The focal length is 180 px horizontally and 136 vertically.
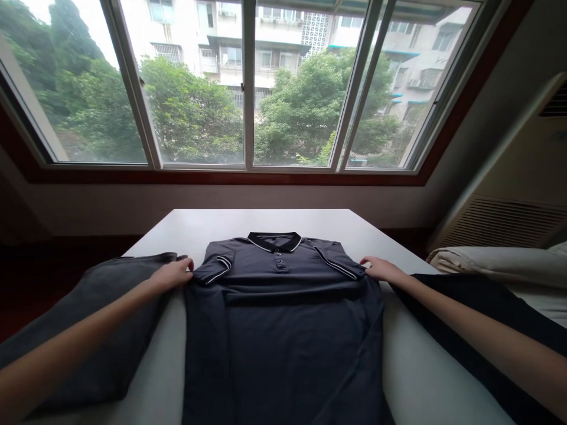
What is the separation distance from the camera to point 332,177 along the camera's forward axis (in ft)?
5.598

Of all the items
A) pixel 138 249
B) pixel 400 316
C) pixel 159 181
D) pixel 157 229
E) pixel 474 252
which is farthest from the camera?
pixel 159 181

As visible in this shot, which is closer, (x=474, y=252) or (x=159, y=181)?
(x=474, y=252)

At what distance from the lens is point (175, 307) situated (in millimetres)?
372

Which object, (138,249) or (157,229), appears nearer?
(138,249)

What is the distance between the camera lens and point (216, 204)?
1.522 metres

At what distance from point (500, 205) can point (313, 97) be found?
28.313 feet

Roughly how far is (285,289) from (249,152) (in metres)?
1.269

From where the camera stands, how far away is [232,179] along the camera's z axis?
4.878 feet

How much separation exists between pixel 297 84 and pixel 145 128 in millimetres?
8442

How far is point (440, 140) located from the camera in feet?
5.483

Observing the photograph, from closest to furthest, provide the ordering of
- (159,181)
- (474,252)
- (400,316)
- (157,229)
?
(400,316) < (157,229) < (474,252) < (159,181)

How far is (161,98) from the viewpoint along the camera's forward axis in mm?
4291

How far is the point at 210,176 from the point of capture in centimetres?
144.7

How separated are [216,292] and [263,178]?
1309 millimetres

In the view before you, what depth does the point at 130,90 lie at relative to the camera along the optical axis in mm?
981

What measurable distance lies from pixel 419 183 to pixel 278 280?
82.65 inches

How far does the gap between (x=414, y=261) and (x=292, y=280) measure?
0.377m

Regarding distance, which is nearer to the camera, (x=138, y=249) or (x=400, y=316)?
(x=400, y=316)

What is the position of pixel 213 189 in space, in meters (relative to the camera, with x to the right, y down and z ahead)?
(-0.601, -0.261, 1.507)

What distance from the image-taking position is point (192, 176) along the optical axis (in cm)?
141.7

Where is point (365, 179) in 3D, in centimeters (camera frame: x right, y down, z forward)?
(76.0, -41.7, 182.3)

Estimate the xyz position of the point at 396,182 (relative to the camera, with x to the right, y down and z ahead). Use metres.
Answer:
(1.076, -0.396, 1.900)
